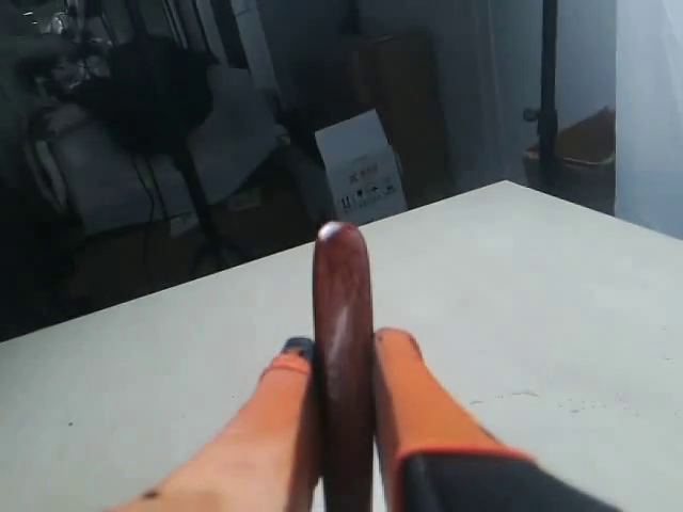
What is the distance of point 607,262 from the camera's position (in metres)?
0.490

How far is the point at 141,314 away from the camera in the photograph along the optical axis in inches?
23.01

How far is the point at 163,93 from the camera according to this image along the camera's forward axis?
1.234 meters

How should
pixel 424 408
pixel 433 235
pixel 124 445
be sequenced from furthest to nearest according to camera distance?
1. pixel 433 235
2. pixel 124 445
3. pixel 424 408

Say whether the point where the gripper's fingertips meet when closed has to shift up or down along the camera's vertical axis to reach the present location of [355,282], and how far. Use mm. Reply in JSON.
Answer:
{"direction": "up", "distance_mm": 23}

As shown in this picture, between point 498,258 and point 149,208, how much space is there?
1.184 meters

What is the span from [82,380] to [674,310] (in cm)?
50.3

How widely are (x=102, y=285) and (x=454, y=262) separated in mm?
1241

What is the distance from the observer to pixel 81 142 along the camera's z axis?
1427 mm

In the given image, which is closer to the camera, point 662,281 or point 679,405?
point 679,405

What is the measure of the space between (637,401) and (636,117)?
1.395 feet

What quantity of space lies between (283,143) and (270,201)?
0.184 m

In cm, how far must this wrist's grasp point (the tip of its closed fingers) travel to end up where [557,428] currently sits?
26.0

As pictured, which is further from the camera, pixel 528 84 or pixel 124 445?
pixel 528 84

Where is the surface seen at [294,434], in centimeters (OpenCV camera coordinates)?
(-0.7, 3.0, 7.9)

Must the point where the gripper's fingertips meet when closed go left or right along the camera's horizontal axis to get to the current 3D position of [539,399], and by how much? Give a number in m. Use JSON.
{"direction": "right", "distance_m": 0.130}

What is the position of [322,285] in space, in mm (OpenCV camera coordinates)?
(-4, 11, 111)

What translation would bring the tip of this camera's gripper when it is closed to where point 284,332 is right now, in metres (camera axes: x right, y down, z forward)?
(-0.054, 0.059, 0.370)

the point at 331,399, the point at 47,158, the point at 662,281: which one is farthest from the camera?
the point at 47,158

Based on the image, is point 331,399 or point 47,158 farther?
point 47,158

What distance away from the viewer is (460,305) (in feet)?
1.556

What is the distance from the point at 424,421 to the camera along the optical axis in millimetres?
81

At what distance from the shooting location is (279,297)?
0.557m

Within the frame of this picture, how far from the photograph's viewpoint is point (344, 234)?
111 mm

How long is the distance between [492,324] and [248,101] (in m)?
1.325

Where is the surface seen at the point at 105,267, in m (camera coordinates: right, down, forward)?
(-0.663, 0.095, 1.494)

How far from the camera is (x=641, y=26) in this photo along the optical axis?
0.596 metres
